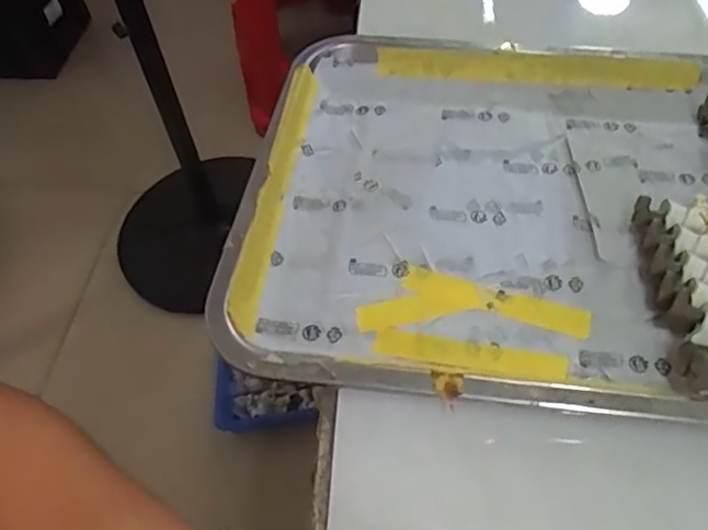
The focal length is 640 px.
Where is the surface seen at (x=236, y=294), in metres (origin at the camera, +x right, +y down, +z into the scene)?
(-0.061, 0.014, 0.344)

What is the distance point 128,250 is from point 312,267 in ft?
3.629

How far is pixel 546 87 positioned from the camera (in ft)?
1.401

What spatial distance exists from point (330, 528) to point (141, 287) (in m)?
1.118

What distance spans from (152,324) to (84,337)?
122 millimetres

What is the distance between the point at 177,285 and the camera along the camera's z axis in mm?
1307

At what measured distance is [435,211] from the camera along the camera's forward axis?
380mm

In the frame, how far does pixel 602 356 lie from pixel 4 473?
279 mm

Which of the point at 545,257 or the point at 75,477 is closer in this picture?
the point at 75,477

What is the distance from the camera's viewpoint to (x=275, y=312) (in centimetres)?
35.2

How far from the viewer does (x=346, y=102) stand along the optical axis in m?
0.438

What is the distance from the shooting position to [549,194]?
1.248ft

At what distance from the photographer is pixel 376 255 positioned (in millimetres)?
364

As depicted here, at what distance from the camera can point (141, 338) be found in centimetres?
125.4

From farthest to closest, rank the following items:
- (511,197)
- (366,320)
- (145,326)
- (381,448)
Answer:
(145,326)
(511,197)
(366,320)
(381,448)

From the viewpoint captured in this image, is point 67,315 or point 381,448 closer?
point 381,448

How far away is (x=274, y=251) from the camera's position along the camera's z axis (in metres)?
0.370

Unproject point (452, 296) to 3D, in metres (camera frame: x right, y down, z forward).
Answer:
(0.054, 0.016, 0.346)

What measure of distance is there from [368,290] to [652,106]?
0.777 ft

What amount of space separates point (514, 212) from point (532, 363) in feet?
0.317

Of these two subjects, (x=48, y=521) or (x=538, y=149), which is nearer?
(x=48, y=521)

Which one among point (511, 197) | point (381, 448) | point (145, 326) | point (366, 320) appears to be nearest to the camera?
point (381, 448)

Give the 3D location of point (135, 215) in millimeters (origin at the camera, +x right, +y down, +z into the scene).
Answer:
(-471, -113, 1427)
